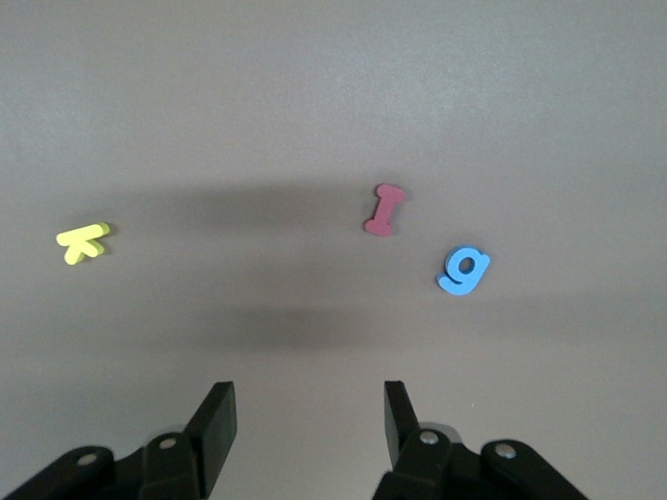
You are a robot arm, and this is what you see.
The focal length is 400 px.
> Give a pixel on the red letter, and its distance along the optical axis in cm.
(x=385, y=208), 24.9 cm
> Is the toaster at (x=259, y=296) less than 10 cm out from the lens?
I don't see a toaster.
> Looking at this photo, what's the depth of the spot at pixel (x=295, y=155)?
25.1 cm
